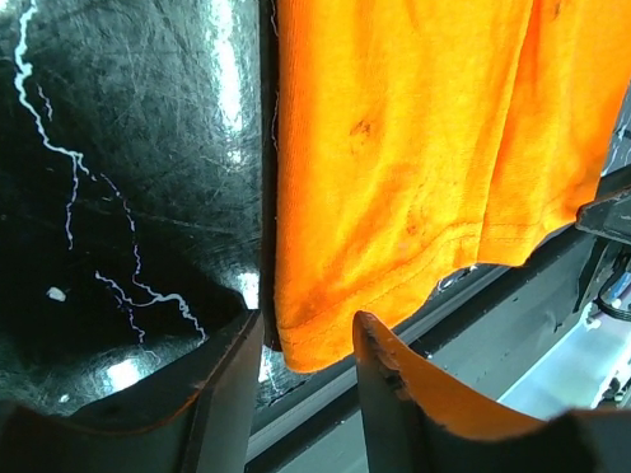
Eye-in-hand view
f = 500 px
> what is distance of pixel [476, 286] to the camera
(in cm) Digits only.
27.5
> Please report the distance between the lens and pixel [387, 98]. (in cm) Digits only.
14.0
> Are the camera and pixel [260, 364] separated by more than 7 cm? Yes or no?
yes
> Is pixel [78, 329] in excess of 5 cm from the lens? Yes or no?
yes
> So how far away from us is pixel [48, 195] in this picture, in cm? Digits only.
9.5
> How far does the camera sit from pixel [41, 396], in cm? Digits only.
11.2
> how far between pixel [41, 396] and pixel [476, 286]
(in cm) Digits only.
22.3
> I need to know if pixel [176, 146] is closer than 21 cm to the camera. Yes or no?
yes
